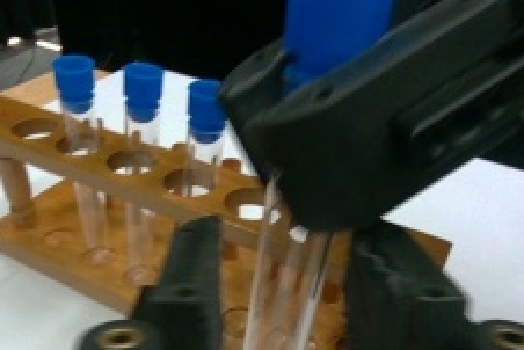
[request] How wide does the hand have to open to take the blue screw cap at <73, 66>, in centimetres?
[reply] About 1.5 centimetres
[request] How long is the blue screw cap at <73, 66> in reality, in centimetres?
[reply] About 2.2 centimetres
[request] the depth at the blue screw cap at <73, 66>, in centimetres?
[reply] About 20.3 centimetres
